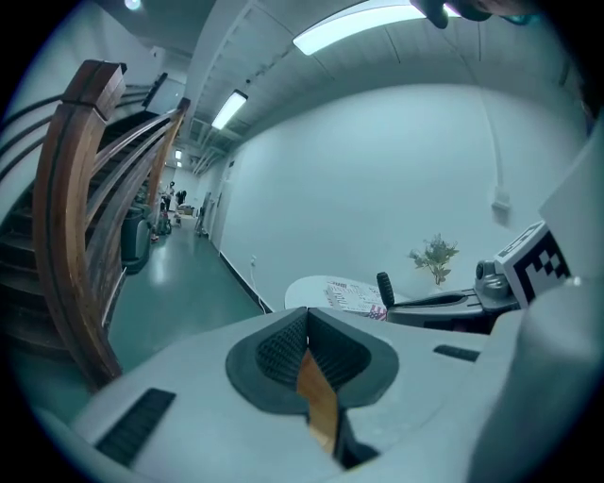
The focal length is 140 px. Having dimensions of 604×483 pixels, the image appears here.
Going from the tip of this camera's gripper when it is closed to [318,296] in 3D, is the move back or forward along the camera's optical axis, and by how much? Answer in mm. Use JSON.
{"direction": "forward", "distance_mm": 322}

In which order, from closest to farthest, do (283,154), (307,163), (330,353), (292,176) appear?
(330,353)
(307,163)
(292,176)
(283,154)

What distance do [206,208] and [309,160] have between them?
10.424 ft

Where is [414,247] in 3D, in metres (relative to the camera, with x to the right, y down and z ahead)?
(0.545, 0.040, 0.599)

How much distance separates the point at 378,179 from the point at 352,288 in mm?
647

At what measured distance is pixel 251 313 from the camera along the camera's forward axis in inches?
48.88

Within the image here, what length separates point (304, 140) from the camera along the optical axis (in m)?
1.210

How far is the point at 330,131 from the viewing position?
1010mm

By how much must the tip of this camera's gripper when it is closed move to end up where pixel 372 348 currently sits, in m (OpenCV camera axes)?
(0.022, -0.006, -0.061)

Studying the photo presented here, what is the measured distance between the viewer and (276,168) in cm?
144.6

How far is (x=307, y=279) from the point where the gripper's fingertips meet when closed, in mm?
445

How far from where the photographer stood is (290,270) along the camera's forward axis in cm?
114.3

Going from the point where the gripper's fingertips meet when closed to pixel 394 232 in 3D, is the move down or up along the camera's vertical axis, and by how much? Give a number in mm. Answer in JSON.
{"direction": "up", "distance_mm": 90}

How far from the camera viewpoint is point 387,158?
27.99 inches

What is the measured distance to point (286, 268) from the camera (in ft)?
3.847

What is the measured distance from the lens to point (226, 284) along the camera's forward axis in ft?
5.233

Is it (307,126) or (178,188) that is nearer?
(307,126)

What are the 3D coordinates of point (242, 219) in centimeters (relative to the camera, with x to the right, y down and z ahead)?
(-85.7, -28.0, 186.2)

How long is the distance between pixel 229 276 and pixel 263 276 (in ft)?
2.476

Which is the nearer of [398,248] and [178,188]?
[398,248]

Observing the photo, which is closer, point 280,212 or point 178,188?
point 280,212

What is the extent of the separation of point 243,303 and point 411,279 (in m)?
1.474

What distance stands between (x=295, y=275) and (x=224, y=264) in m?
1.577

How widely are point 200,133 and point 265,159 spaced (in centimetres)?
238.3

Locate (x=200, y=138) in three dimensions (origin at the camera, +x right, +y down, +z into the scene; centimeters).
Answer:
(-245.7, -241.2, 250.1)

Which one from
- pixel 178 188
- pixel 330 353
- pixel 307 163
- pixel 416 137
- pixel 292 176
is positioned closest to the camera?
pixel 330 353

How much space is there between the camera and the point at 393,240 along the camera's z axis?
67.3 cm
